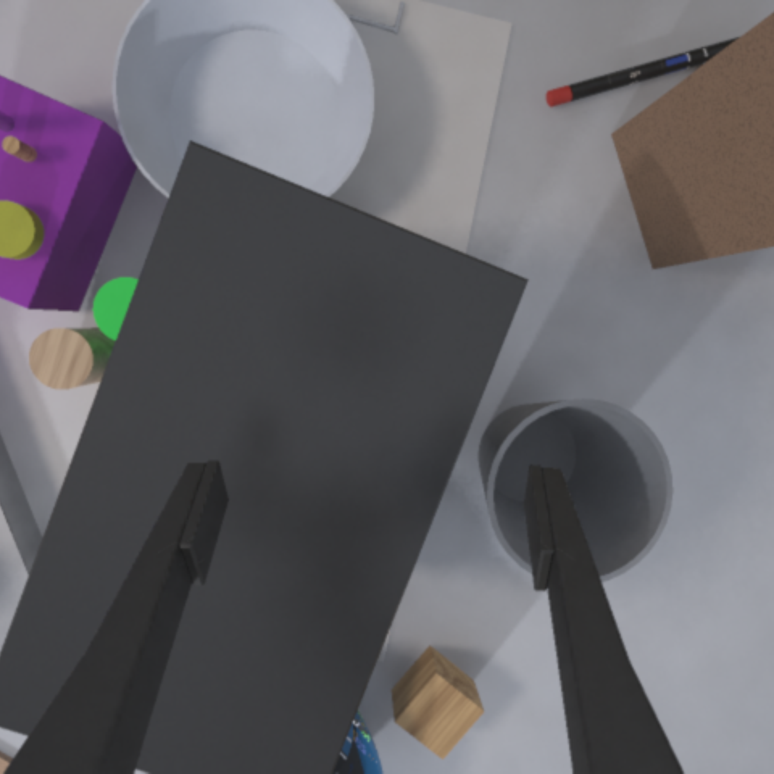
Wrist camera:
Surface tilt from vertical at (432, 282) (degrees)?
90
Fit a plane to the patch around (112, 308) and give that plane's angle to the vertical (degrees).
90
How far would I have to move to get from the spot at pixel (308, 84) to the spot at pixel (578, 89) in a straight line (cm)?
15.3
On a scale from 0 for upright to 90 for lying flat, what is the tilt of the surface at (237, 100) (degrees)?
90
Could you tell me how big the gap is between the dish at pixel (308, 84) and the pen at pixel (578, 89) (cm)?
10.8
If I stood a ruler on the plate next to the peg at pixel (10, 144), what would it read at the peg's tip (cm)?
1.8
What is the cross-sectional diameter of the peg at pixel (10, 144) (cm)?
0.7
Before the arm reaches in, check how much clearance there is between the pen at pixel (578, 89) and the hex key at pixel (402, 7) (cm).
9.1
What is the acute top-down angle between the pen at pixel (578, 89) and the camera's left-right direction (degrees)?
17
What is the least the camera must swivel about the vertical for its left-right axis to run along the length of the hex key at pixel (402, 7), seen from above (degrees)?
13
